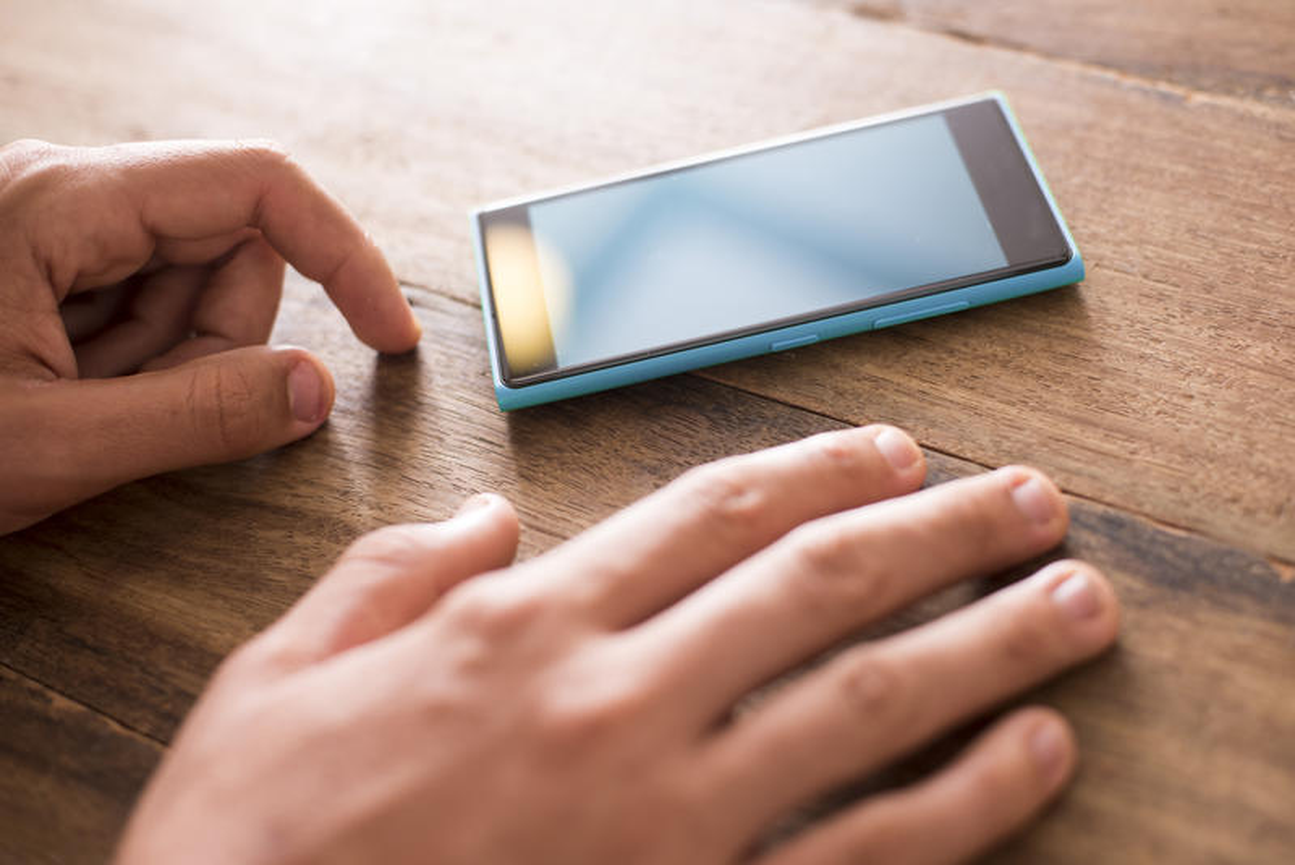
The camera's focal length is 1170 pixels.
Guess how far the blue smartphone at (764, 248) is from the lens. 26.0 centimetres
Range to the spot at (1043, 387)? 23.8 centimetres
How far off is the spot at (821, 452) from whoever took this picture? 22.3 centimetres
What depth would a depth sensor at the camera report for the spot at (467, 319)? 26.9 centimetres
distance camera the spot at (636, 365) 24.7 centimetres
